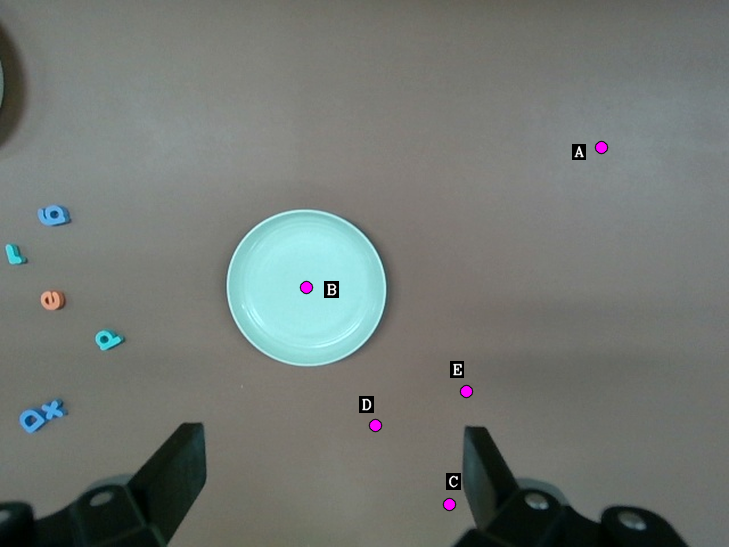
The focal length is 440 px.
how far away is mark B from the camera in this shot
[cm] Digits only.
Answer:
56.9
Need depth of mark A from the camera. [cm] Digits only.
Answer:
53.9
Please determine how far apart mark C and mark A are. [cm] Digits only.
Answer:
51.7
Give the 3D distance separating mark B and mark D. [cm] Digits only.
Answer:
21.2
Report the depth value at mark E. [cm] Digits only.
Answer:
59.2
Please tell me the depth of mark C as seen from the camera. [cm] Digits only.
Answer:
61.9
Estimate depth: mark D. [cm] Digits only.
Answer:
60.2
